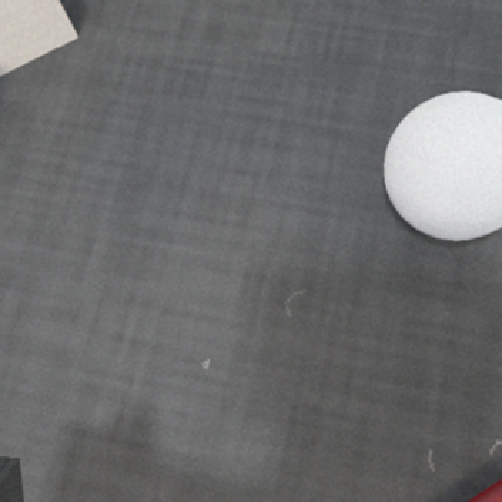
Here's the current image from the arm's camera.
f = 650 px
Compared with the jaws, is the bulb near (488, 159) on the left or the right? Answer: Right.
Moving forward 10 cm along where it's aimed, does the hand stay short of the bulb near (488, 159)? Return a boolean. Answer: False
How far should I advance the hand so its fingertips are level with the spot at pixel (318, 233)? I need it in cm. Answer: 8.8 cm.
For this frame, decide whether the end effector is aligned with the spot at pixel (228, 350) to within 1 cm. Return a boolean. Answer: False
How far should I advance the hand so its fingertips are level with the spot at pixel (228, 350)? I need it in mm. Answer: 72 mm.
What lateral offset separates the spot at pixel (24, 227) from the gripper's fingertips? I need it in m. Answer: Left 0.084 m.
